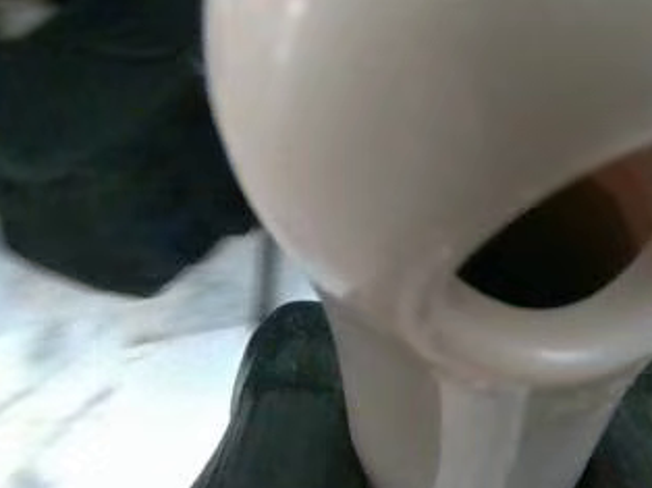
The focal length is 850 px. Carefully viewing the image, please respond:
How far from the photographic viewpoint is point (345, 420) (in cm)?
7.3

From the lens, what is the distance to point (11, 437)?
1028 mm

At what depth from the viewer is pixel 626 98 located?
5.2 cm

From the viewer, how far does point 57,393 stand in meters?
1.065

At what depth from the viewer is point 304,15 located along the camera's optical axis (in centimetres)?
5.7

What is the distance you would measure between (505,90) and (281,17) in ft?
0.052

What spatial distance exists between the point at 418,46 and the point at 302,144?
1.1 centimetres

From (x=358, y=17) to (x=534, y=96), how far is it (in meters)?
0.012

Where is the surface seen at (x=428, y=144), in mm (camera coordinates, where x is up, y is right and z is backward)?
(6, 7, -56)

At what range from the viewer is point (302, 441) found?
0.070m

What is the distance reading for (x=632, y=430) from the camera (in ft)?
0.217

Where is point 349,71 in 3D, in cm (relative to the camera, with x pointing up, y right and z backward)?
(1.1, 0.2, -5.6)

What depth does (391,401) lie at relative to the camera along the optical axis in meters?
0.063

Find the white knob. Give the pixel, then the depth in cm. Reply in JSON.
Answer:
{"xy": [542, 98], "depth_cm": 5.2}
